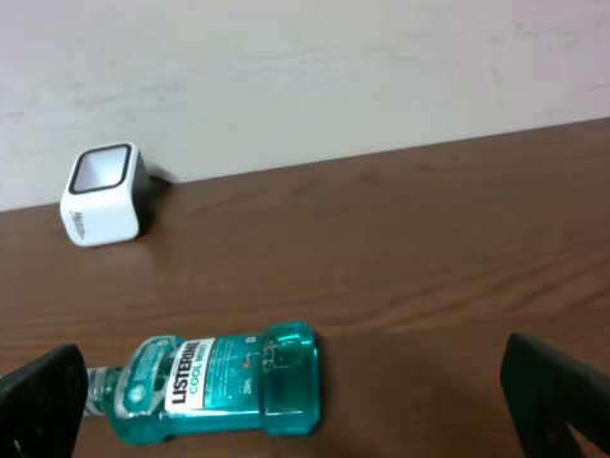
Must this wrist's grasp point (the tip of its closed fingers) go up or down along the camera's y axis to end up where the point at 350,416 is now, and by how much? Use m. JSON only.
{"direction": "down", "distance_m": 0.084}

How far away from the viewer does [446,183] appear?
498mm

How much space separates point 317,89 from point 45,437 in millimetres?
525

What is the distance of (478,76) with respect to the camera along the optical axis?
54.6cm

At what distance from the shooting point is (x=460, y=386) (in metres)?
0.27

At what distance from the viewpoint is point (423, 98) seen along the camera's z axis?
558 mm

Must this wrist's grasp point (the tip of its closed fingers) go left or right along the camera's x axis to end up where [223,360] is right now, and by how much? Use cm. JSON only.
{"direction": "left", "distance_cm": 4.8}

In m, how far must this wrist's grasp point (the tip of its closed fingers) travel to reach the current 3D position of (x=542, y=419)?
0.05

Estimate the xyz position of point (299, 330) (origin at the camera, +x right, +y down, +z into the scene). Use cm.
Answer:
(-0.4, 6.9, 28.2)

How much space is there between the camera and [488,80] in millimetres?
549

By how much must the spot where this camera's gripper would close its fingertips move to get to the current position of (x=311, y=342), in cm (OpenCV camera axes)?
(0.9, 4.0, 17.7)

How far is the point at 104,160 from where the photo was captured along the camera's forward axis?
502 millimetres

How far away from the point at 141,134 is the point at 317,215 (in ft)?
0.94

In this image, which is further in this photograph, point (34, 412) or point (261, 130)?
point (261, 130)

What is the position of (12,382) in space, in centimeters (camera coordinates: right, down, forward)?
(-5.3, 2.8, 7.2)

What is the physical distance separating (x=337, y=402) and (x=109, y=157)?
0.41m

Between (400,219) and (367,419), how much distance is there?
0.24 metres

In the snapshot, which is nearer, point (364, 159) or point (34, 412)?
point (34, 412)

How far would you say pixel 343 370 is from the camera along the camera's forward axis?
0.29 meters

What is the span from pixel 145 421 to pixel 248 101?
420mm

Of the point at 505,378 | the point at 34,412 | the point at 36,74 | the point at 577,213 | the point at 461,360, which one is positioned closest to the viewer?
the point at 34,412

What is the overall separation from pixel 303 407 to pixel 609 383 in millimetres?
193

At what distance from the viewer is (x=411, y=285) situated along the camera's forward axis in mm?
357

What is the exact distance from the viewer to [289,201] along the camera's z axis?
0.52 m

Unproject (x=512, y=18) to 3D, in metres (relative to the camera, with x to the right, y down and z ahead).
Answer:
(0.253, -0.257, 0.511)

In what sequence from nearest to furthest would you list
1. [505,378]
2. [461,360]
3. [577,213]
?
[505,378], [461,360], [577,213]

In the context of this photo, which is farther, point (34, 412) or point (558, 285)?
point (558, 285)
